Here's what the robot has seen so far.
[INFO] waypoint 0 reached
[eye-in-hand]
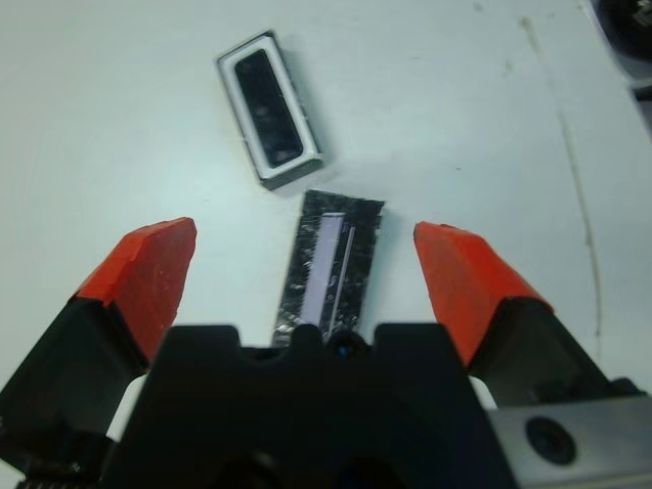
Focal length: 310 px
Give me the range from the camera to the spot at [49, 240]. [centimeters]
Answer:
26.1 cm
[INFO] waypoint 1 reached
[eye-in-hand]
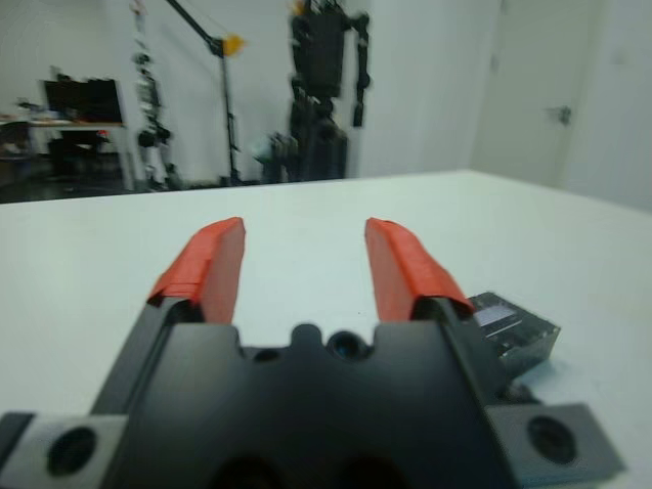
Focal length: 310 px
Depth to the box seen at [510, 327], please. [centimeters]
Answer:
20.8 cm
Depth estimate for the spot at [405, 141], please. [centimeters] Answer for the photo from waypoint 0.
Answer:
22.4 cm
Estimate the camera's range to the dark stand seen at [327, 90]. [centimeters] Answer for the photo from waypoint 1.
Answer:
111.8 cm
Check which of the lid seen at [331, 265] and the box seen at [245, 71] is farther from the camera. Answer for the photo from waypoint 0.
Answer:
the box
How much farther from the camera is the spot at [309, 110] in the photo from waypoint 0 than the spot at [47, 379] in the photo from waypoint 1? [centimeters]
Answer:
6.7 cm
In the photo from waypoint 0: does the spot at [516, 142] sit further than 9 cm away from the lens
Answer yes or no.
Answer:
yes
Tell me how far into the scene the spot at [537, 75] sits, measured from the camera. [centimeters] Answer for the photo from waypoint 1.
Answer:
182.3 cm
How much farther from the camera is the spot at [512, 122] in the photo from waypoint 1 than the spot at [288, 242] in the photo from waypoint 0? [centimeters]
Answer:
176.0 cm
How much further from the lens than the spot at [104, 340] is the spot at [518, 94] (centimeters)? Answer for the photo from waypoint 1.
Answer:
172.8 cm
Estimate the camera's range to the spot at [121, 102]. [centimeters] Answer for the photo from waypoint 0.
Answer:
27.0 cm
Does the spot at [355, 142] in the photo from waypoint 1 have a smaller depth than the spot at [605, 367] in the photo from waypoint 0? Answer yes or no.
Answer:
no
